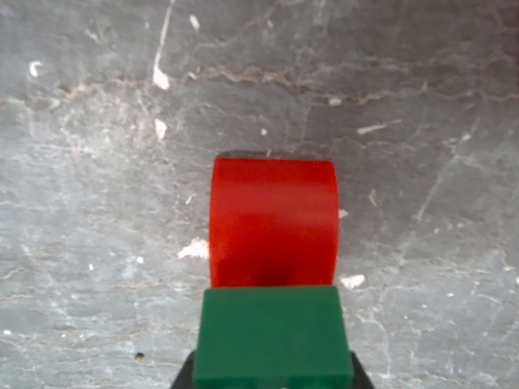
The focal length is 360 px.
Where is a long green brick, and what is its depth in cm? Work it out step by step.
Location: (274, 360)
Endpoints: (195, 386), (350, 386)
Size in the image = 350 - 195 = 155 px
True size ≈ 3.0 cm
Distance from the camera = focal length · true size / size in the image = 360 · 3.0 / 155 = 7.0 cm
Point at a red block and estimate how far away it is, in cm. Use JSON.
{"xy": [253, 205], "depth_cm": 8.7}
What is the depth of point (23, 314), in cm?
12.3
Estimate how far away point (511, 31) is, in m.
0.082
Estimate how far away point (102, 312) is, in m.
0.124
